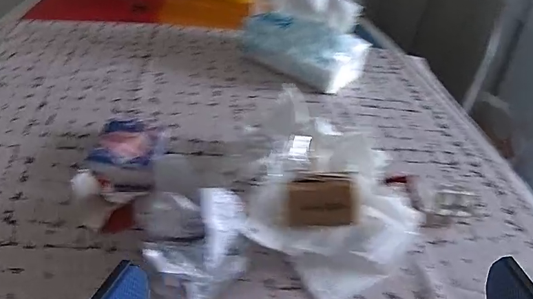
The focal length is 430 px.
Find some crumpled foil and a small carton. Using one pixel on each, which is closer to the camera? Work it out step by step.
Crumpled foil: pixel (192, 255), depth ≈ 22.0 cm
Small carton: pixel (321, 201), depth ≈ 26.5 cm
Comparison: 22.0 < 26.5
Closer to the camera: crumpled foil
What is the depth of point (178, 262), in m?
0.21
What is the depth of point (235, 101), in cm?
45.0
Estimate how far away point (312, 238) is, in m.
0.26
